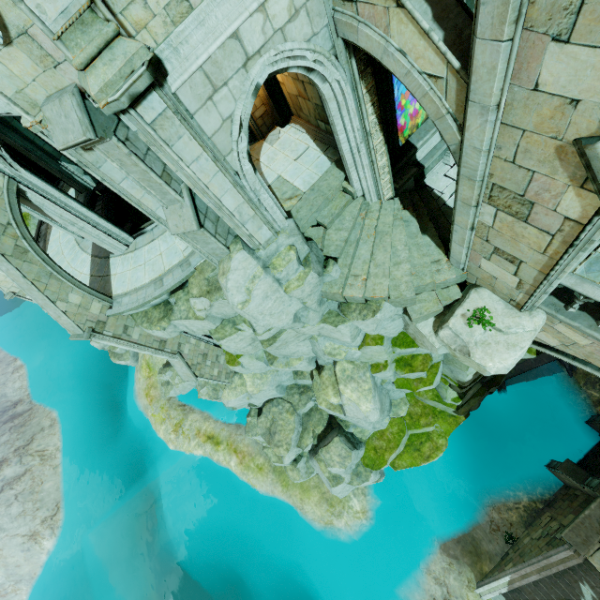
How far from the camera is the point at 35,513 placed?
27.8m

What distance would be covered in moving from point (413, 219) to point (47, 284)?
12931 mm

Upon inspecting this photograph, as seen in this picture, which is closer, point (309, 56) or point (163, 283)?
point (309, 56)

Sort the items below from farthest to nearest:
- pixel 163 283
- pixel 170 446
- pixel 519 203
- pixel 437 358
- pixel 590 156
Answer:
1. pixel 170 446
2. pixel 437 358
3. pixel 163 283
4. pixel 519 203
5. pixel 590 156

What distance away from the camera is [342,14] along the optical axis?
18.5 feet

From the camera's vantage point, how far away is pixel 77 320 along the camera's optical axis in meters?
11.3

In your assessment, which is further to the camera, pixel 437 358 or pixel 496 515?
pixel 496 515

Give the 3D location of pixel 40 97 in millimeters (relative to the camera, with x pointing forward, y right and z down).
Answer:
(4922, -4253, -3315)

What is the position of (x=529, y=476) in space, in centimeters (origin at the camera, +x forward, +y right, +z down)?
(1722, 1316, 1014)

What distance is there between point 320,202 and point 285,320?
4.10 m

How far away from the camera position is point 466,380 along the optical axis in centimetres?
1473

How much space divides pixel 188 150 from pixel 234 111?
1220 mm

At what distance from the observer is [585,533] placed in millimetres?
12031

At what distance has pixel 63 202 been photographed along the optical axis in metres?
11.1

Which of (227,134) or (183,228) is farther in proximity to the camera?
(183,228)

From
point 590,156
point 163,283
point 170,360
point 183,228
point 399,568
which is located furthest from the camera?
point 399,568

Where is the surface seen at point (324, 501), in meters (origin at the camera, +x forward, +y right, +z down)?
(20.05, 1.66, 13.44)

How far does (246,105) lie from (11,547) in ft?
134

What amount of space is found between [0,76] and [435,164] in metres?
11.9

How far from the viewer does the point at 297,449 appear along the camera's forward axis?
60.3 feet

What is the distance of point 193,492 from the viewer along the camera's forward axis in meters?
24.9

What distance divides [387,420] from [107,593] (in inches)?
1188

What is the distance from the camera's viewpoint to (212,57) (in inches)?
200
